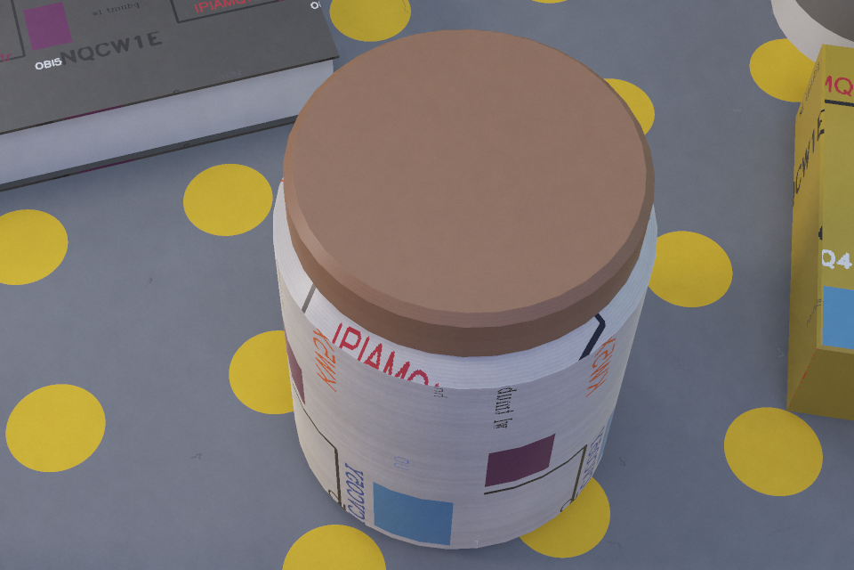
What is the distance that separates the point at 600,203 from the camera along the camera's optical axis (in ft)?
0.95

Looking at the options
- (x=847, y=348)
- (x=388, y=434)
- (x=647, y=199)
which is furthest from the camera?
(x=847, y=348)

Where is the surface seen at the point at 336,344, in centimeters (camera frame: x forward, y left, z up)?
(29.3, 1.8, -1.2)

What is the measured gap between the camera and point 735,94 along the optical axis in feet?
1.45

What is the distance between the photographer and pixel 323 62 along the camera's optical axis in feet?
1.37

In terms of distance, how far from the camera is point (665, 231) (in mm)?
415

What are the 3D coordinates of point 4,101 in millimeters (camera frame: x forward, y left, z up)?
(404, 116, 50)

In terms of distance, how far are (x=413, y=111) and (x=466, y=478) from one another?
0.08m

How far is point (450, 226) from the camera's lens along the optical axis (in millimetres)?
285

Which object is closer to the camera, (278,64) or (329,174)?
(329,174)

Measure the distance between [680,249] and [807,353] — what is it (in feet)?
0.19

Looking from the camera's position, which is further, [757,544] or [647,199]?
[757,544]

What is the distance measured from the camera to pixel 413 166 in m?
0.29

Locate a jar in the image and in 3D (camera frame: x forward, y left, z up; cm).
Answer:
(461, 281), at (27.8, -0.6, 0.1)

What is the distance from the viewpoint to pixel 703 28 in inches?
18.00

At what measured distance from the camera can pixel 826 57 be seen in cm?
40.7

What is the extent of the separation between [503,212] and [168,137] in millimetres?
167
